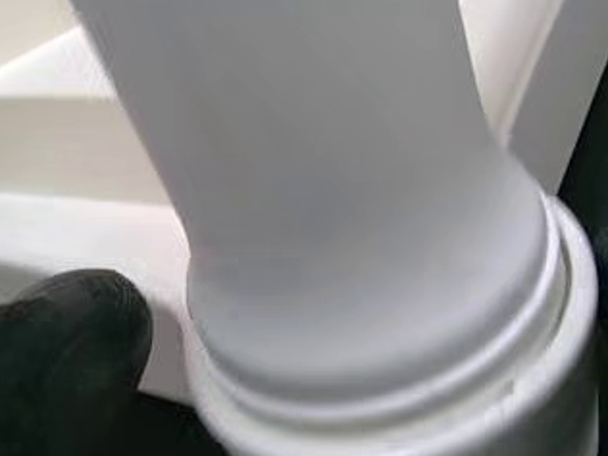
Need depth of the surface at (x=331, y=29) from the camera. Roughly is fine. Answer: 6 centimeters
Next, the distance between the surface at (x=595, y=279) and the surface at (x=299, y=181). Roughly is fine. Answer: 4 centimeters
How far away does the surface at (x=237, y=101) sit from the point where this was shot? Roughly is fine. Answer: 6 centimeters
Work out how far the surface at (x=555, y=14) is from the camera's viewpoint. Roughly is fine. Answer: 14 centimeters
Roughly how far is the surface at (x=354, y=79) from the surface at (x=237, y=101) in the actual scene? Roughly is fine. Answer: 1 centimeter
